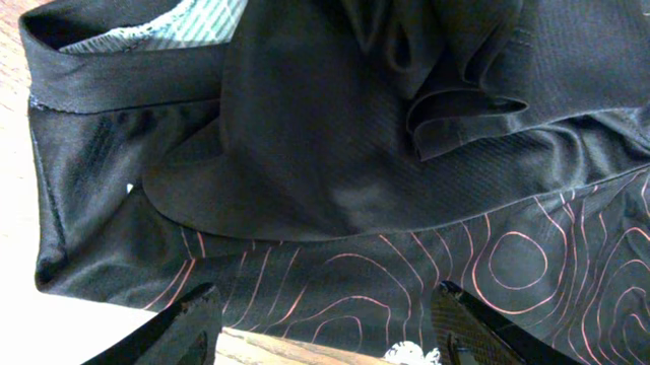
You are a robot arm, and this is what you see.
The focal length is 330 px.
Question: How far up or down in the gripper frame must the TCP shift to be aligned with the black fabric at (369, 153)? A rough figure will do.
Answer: 31 mm up.

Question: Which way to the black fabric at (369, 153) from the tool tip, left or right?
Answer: Right.

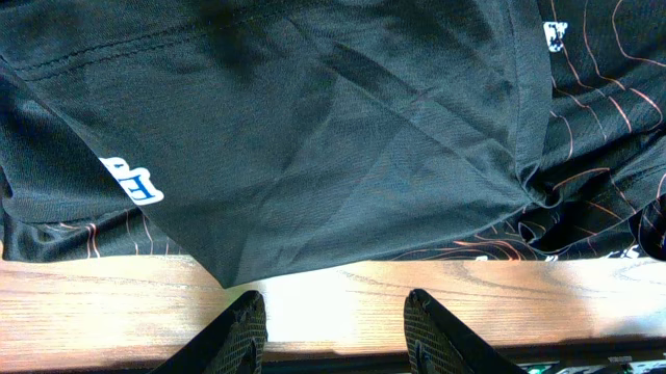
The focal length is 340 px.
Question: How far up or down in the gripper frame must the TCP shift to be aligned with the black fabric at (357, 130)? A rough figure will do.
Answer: 31 mm up.

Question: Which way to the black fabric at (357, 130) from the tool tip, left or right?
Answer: Right.

